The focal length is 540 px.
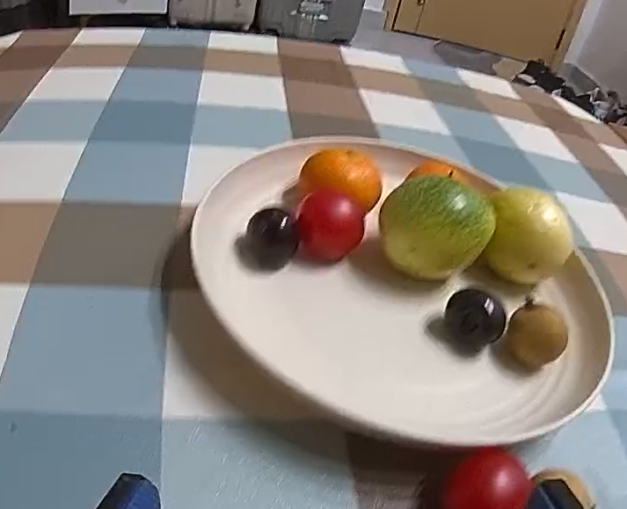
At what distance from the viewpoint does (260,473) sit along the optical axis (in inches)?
6.45

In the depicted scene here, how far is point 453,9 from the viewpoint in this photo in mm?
2270

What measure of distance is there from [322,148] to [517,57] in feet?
8.363

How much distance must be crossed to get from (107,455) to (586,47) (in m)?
2.814

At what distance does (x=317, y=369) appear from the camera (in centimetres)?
19.9

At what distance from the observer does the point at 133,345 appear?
194mm

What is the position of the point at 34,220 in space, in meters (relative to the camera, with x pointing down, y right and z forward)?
(-0.021, -0.135, 0.238)

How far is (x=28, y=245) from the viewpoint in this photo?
22.4cm

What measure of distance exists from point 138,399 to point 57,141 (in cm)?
19.4

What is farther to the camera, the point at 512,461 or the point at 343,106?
the point at 343,106

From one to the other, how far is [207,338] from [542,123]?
41.9cm

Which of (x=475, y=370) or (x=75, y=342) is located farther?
(x=475, y=370)

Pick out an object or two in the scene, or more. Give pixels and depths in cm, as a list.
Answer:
- plate (357, 383): 19.8 cm
- red tomato (485, 492): 15.0 cm

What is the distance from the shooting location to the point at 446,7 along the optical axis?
2262 millimetres

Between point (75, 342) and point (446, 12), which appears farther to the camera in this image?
point (446, 12)

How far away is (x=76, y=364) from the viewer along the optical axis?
0.182 metres

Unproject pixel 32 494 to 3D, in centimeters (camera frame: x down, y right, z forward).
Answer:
(7.1, -9.0, 14.1)

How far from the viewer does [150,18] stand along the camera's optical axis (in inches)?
67.76
